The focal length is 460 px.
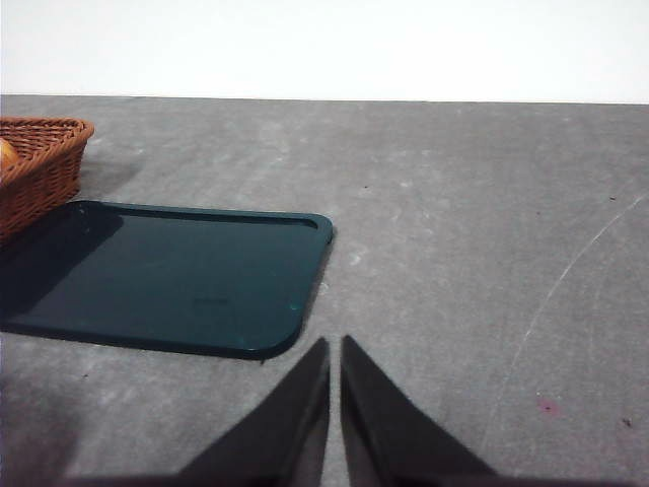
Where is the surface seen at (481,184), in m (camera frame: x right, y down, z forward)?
(0.149, -0.058, 0.459)

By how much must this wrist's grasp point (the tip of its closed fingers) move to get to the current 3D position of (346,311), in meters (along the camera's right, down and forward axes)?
(0.008, 0.018, 0.185)

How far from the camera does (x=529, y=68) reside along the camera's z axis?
63.6 cm

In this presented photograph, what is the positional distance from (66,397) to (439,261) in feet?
0.85

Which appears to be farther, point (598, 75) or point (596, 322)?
point (598, 75)

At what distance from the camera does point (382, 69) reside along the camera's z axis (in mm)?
674

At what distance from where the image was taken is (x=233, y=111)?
691 millimetres

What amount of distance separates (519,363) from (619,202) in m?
0.24

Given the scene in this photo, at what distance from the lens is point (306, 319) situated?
0.30m

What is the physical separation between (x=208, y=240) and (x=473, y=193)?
9.90 inches

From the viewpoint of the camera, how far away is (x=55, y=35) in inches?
29.21

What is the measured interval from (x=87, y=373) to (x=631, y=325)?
0.33 meters

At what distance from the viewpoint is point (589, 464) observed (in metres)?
0.21

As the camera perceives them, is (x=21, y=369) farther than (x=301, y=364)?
Yes

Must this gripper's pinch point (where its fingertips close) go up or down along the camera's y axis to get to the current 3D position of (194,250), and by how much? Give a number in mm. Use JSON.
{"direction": "up", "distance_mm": 23}

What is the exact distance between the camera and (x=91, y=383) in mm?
267

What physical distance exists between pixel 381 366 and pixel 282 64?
0.56 m

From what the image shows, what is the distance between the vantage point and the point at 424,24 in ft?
2.07

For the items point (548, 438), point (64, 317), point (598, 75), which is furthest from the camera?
point (598, 75)

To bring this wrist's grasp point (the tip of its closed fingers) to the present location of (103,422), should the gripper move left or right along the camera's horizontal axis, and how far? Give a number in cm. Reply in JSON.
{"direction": "left", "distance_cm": 12.2}

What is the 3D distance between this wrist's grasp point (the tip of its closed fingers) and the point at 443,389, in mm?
152

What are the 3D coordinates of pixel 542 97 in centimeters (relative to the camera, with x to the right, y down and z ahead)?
(29.8, -20.5, 65.4)

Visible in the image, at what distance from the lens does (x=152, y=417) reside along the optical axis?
245mm

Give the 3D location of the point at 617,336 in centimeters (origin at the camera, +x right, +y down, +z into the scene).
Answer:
(17.3, 5.7, 28.0)

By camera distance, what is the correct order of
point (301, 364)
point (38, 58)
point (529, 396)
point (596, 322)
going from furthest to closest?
point (38, 58)
point (596, 322)
point (529, 396)
point (301, 364)

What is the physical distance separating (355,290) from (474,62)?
46.7cm

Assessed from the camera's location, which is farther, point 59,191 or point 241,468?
point 59,191
